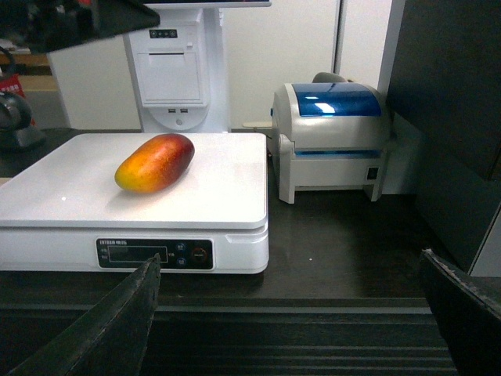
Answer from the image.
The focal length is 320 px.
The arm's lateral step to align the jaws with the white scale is 163 millimeters left.
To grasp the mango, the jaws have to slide left.
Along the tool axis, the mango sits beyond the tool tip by 260 millimeters.
